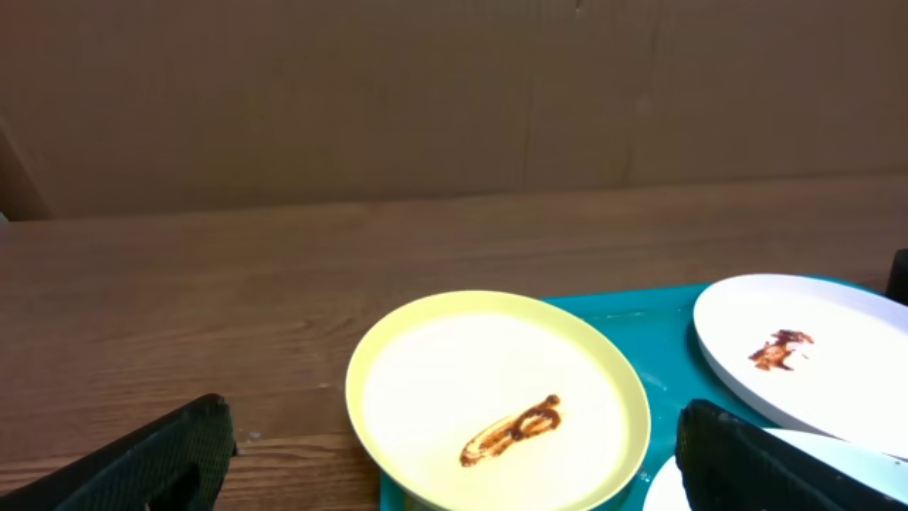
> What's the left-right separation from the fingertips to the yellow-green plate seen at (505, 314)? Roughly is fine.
Something like 4 cm right.
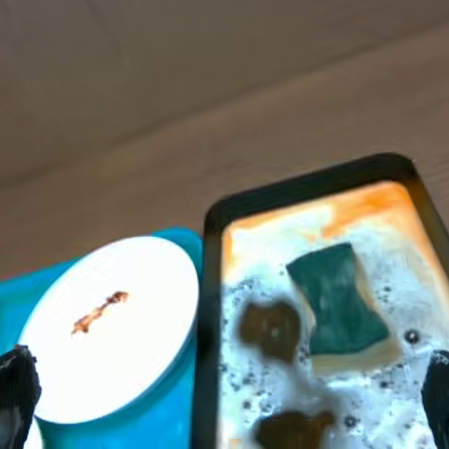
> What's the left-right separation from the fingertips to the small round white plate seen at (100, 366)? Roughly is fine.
Something like 11 cm left.
